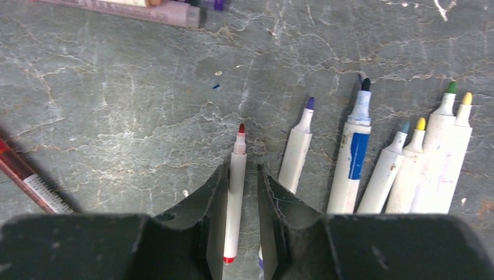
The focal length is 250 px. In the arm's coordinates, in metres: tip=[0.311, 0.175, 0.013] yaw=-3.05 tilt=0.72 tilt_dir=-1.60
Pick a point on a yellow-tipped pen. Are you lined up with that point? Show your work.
Yellow-tipped pen: pixel (420, 123)
Spot straight below the gripper: (243, 169)
Error right in the picture ≈ 0.109 m
Error up in the picture ≈ 0.026 m
Picture right, in the arm's axes = (cos(yaw), sin(yaw)) = (cos(-3.05), sin(-3.05)) = (-0.996, -0.091)
Picture up, in the arm's axes = (-sin(yaw), cos(yaw)) = (0.091, -0.996)
Move = error right · picture right + error up · picture up = 0.109 · (-0.996, -0.091) + 0.026 · (0.091, -0.996) = (-0.106, -0.036) m
New position = tip + move = (0.311, 0.175) + (-0.106, -0.036) = (0.205, 0.139) m
Distance to move = √((-0.106)² + (-0.036)²) = 0.112 m
Lined up (within 0.02 m)? 0.112 ≥ 0.02, so no
